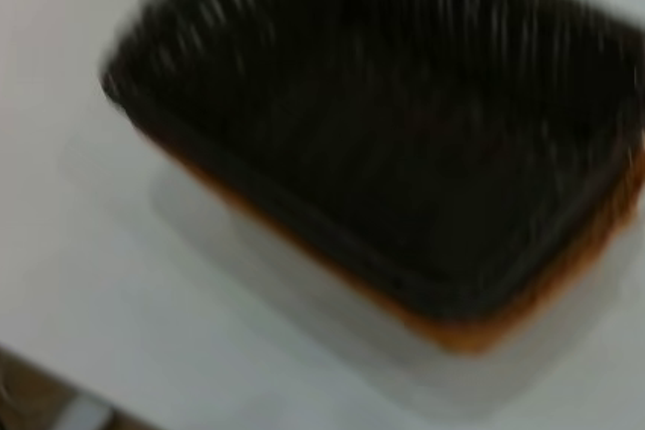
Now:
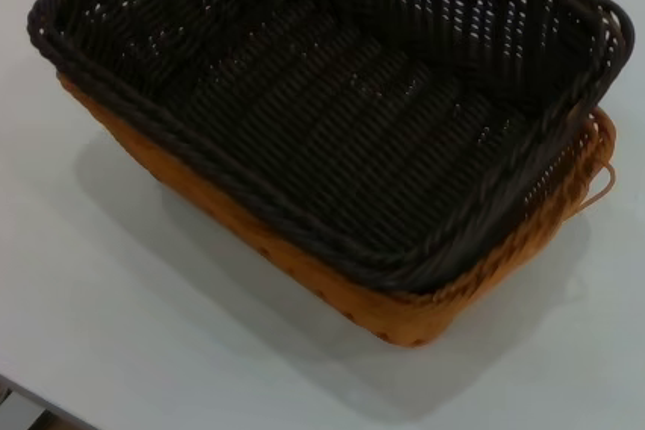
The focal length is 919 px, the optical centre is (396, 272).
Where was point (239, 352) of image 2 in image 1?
[312, 367]
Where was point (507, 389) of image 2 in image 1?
[561, 397]
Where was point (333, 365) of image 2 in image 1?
[398, 378]
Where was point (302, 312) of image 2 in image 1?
[367, 328]
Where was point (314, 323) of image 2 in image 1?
[378, 338]
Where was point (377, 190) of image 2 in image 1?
[432, 211]
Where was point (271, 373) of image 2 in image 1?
[342, 387]
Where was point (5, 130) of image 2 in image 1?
[89, 164]
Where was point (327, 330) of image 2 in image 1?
[391, 345]
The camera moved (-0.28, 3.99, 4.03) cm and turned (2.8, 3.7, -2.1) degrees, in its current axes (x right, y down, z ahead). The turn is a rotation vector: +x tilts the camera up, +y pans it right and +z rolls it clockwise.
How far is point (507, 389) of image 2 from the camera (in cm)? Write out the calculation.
Match in image 1: (561, 397)
Lens distortion: small
Without the rotation = (561, 397) rotated by (-2.8, -3.7, 2.1) degrees = (496, 447)
Shift in y = 447 - 389 = 58 px
Pixels from centre = 447 - 272 = 175 px
Depth = (focal length × move down - pixels from centre × move ahead) / shift = (919 × 3.99 - 175 × 4.03) / 58 = (3666.81 - 705.25) / 58 = 2961.56 / 58 = 51.1 cm
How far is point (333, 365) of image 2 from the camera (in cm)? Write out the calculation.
Match in image 1: (398, 378)
Lens distortion: small
Without the rotation = (398, 378) rotated by (-2.8, -3.7, 2.1) degrees = (334, 423)
Shift in y = 423 - 365 = 58 px
Pixels from centre = 423 - 272 = 151 px
Depth = (focal length × move down - pixels from centre × move ahead) / shift = (919 × 3.99 - 151 × 4.03) / 58 = (3666.81 - 608.53) / 58 = 3058.28 / 58 = 52.7 cm
